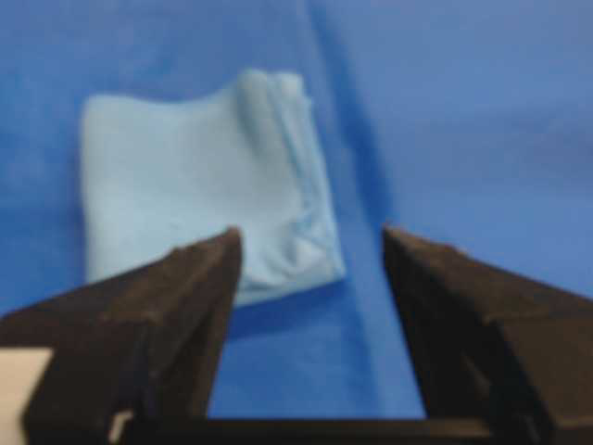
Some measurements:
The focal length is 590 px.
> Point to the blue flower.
I can't find the blue flower in this picture.
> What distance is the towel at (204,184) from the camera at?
0.347 m from the camera.
